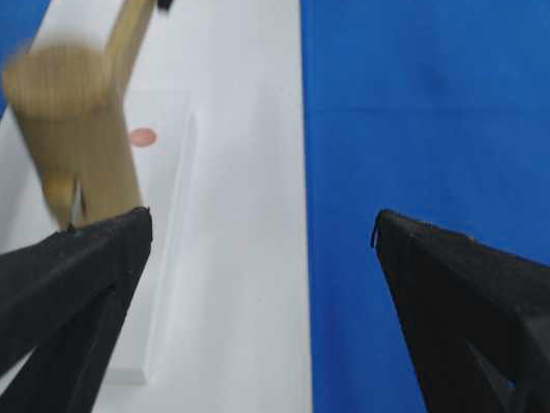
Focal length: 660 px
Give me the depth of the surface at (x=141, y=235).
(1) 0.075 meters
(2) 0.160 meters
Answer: 2
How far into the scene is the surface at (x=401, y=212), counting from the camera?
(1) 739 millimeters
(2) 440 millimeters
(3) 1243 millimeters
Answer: 2
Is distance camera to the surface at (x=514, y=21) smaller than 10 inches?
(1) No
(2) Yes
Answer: 1
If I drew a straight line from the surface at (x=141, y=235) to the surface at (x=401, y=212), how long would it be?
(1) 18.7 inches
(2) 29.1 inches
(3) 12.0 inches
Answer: 3
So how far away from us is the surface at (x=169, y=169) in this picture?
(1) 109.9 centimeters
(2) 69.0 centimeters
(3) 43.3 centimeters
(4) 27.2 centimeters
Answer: 3
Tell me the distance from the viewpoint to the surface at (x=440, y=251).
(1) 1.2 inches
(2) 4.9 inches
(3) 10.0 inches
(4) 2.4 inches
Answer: 2
